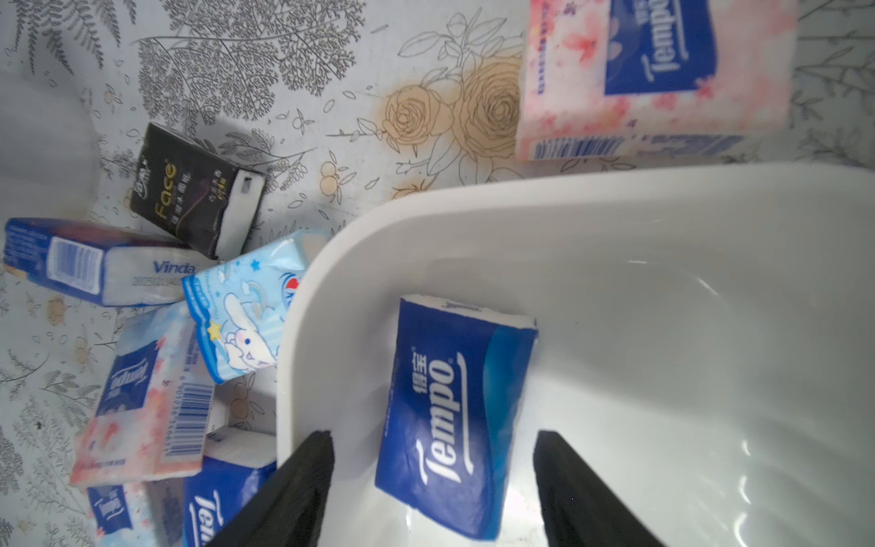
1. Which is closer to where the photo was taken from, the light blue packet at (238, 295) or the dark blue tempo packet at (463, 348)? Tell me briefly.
The dark blue tempo packet is nearer the lens.
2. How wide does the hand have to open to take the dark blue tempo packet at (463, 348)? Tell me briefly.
The dark blue tempo packet at (463, 348): about 4.6 centimetres.
